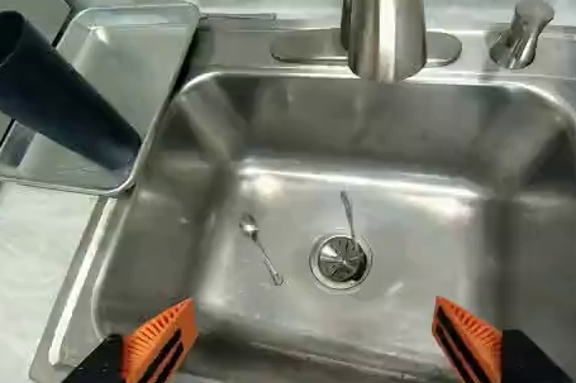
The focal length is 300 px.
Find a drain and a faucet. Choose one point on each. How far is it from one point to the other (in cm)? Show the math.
Drain: at (341, 262), depth ≈ 55.9 cm
Faucet: at (382, 29), depth ≈ 18.5 cm
Offset across the image ≈ 17.4 cm
Depth offset = 55.9 - 18.5 = 37.4 cm
Straight-line distance = sqrt(offset across the image^2 + depth offset^2) = sqrt(17.4^2 + 37.4^2) = 41.2 cm
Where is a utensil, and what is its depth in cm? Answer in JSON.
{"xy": [247, 224], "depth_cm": 58.5}
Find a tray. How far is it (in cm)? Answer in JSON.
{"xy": [129, 48], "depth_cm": 49.4}
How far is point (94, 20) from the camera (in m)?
0.51
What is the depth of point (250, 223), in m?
0.59
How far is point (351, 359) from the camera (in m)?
0.50
